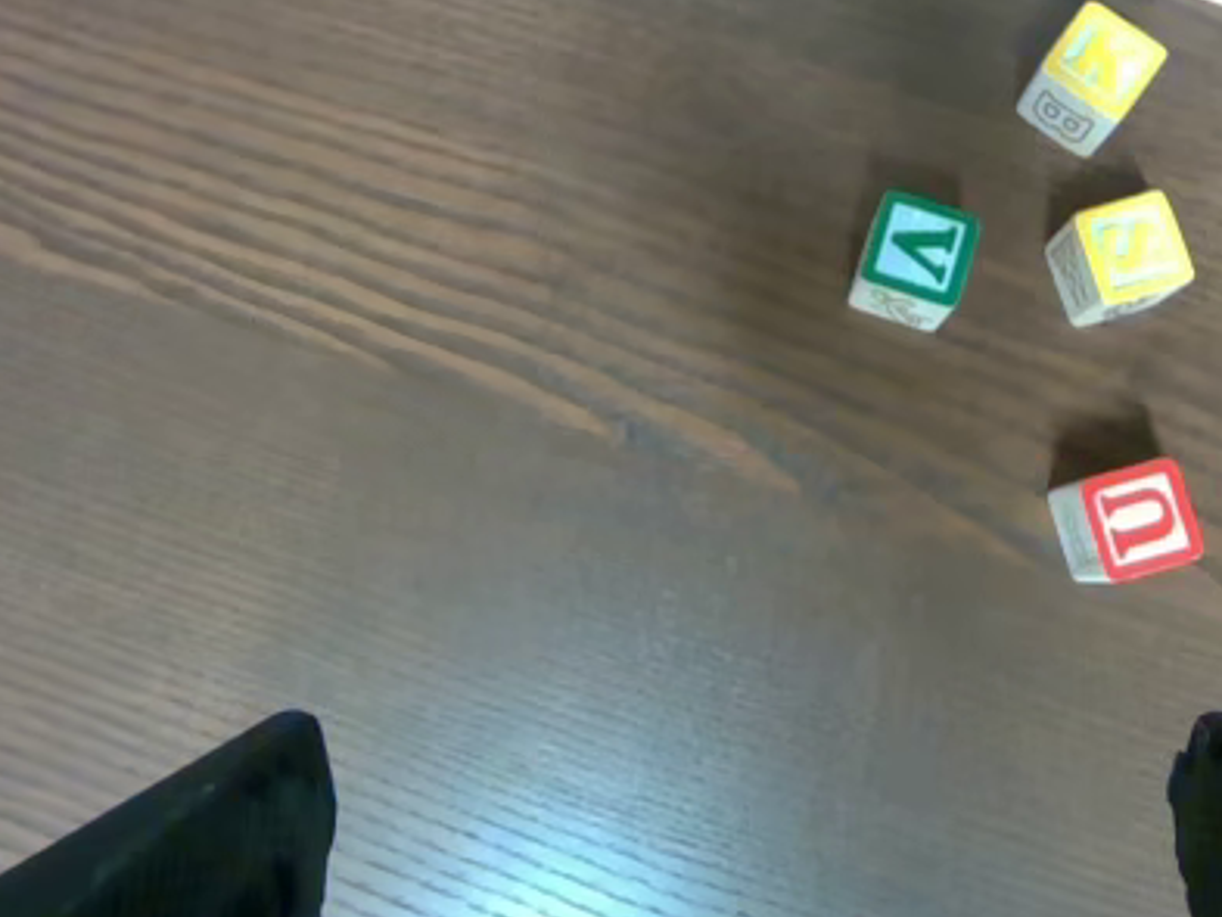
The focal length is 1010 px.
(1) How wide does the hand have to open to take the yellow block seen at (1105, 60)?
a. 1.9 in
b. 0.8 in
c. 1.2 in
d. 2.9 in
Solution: c.
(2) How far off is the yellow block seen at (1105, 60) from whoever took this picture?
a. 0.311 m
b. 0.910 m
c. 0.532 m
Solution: a.
